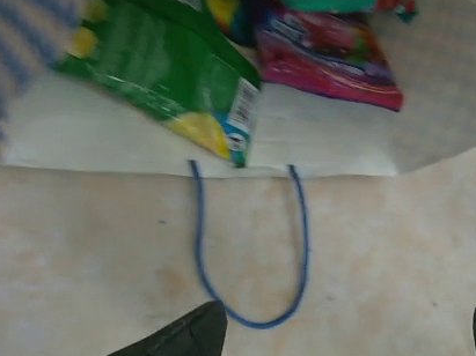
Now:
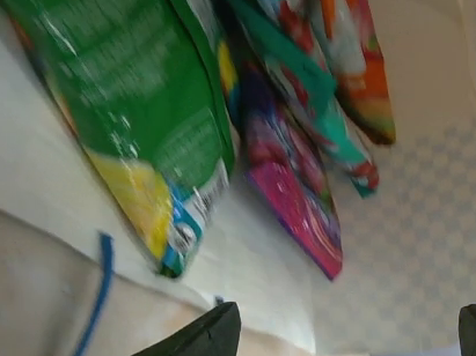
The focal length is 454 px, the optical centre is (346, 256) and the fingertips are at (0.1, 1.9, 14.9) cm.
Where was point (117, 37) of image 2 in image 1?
[131, 58]
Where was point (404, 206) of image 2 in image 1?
[442, 14]
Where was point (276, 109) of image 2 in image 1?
[275, 10]
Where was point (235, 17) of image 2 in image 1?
out of view
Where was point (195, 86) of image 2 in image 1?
[193, 45]
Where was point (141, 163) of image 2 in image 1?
[186, 113]
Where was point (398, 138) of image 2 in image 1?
out of view
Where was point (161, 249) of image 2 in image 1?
[227, 153]
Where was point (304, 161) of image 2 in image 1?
[324, 31]
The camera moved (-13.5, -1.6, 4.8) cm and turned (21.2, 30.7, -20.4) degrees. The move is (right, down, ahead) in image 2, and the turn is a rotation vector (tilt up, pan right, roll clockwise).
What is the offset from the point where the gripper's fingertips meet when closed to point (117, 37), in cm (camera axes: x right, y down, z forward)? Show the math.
Same point in image 1: (131, 58)
Lens distortion: small
With the camera's turn undone = (131, 58) rotated by (-21.2, -30.7, 20.4) degrees = (-136, 62)
Disparity in x = -136 − 117 = -253 px
Pixels from centre = -136 − 346 = -482 px
Depth = (focal length × move right − pixels from centre × move ahead) / disparity = (454 × (-13.5) − (-482) × 4.8) / (-253) = (-6129 − (-2313.6)) / (-253) = -3815.4 / (-253) = 15.1 cm
Right of the camera = (x − centre x) × depth / focal length = (117 − 346) × 15.1 / 454 = -7.6 cm
Down from the camera = (y − centre y) × depth / focal length = (37 − 256) × 15.1 / 454 = -7.3 cm
Offset = (right, down, depth) − fingertips = (-7.6, -7.3, 15.1) − (0.1, 1.9, 14.9) = (-7.7, -9.2, 0.2) cm
Between the fingers? no
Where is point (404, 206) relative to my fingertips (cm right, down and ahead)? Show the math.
Same point in image 1: (442, 14)
Lens distortion: small
With the camera's turn undone = (442, 14) rotated by (-21.2, -30.7, 20.4) degrees = (241, 202)
Disparity in x = 241 − 404 = -163 px
Pixels from centre = 241 − 346 = -105 px
Depth = (focal length × move right − pixels from centre × move ahead) / disparity = (454 × (-13.5) − (-105) × 4.8) / (-163) = (-6129 − (-504)) / (-163) = -5625 / (-163) = 34.5 cm
Right of the camera = (x − centre x) × depth / focal length = (404 − 346) × 34.5 / 454 = 4.4 cm
Down from the camera = (y − centre y) × depth / focal length = (206 − 256) × 34.5 / 454 = -3.8 cm
Offset = (right, down, depth) − fingertips = (4.4, -3.8, 34.5) − (0.1, 1.9, 14.9) = (4.3, -5.7, 19.6) cm
Between the fingers? no
